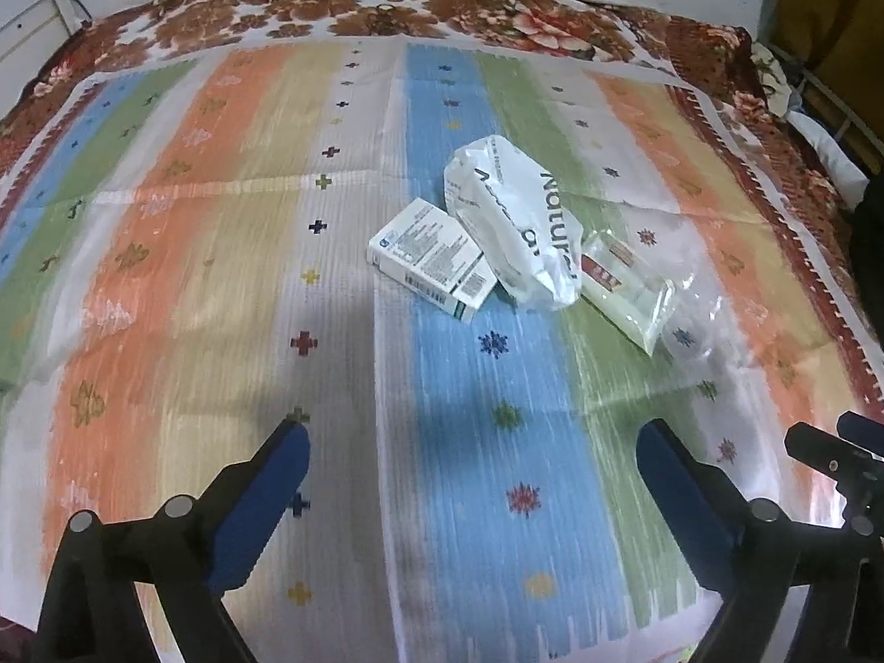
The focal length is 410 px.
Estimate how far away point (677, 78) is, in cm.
73.2
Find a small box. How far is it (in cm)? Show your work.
Pixel: (430, 266)
Edges: (384, 226), (492, 291)
Apparent size = sqrt((492 - 384)**2 + (291 - 226)**2) = 126 px
Actual size ~ 10.1 cm
Depth = focal length * actual size / apparent size = 410 * 10.1 / 126 = 32.9 cm
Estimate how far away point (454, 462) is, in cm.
25.0
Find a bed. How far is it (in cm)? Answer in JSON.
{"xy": [136, 286], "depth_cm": 27.1}
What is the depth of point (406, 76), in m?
0.518
